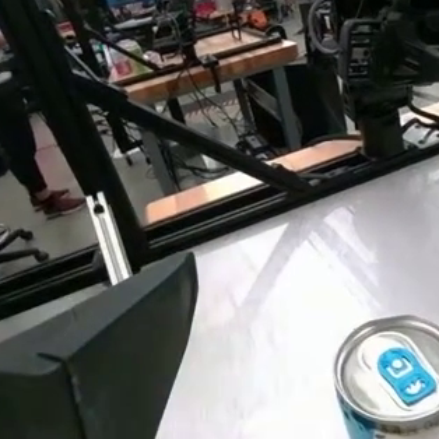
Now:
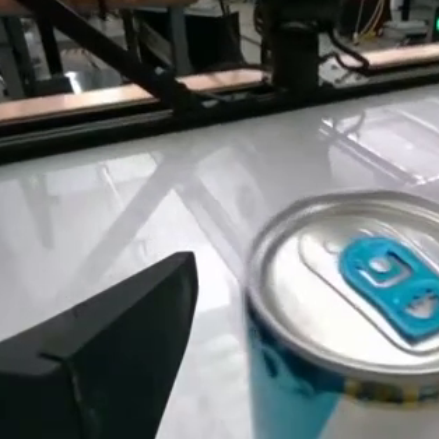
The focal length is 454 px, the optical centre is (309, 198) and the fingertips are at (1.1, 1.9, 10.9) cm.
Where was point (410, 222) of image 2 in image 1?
[416, 332]
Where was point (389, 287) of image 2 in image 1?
[400, 376]
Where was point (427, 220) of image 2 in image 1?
[425, 329]
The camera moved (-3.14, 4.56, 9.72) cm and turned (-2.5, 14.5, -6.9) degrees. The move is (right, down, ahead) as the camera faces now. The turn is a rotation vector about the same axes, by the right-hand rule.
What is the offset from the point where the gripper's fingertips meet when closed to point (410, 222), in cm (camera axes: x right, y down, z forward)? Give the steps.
Same point in image 1: (416, 332)
Lens distortion: small
Without the rotation = (416, 332) rotated by (2.5, -14.5, 6.9) degrees = (284, 313)
Shift in x = 284 - 410 = -126 px
Pixels from centre = 284 - 309 = -25 px
Depth = (focal length * move right - pixels from centre * move ahead) / shift = (454 * (-3.14) - (-25) * 9.72) / (-126) = (-1425.56 - (-243)) / (-126) = -1182.56 / (-126) = 9.4 cm
Right of the camera = (x - centre x) * depth / focal length = (410 - 309) * 9.4 / 454 = 2.1 cm
Down from the camera = (y - centre y) * depth / focal length = (222 - 198) * 9.4 / 454 = 0.5 cm
Offset = (right, down, depth) - fingertips = (2.1, 0.5, 9.4) - (1.1, 1.9, 10.9) = (1.0, -1.4, -1.5) cm
Between the fingers? maybe
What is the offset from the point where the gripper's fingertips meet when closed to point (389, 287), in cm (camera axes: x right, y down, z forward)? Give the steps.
Same point in image 1: (400, 376)
Lens distortion: small
Without the rotation = (400, 376) rotated by (2.5, -14.5, 6.9) degrees = (263, 354)
Shift in x = 263 - 389 = -126 px
Pixels from centre = 263 - 309 = -46 px
Depth = (focal length * move right - pixels from centre * move ahead) / shift = (454 * (-3.14) - (-46) * 9.72) / (-126) = (-1425.56 - (-447.12)) / (-126) = -978.44 / (-126) = 7.8 cm
Right of the camera = (x - centre x) * depth / focal length = (389 - 309) * 7.8 / 454 = 1.4 cm
Down from the camera = (y - centre y) * depth / focal length = (287 - 198) * 7.8 / 454 = 1.5 cm
Offset = (right, down, depth) - fingertips = (1.4, 1.5, 7.8) - (1.1, 1.9, 10.9) = (0.3, -0.4, -3.1) cm
Between the fingers? maybe
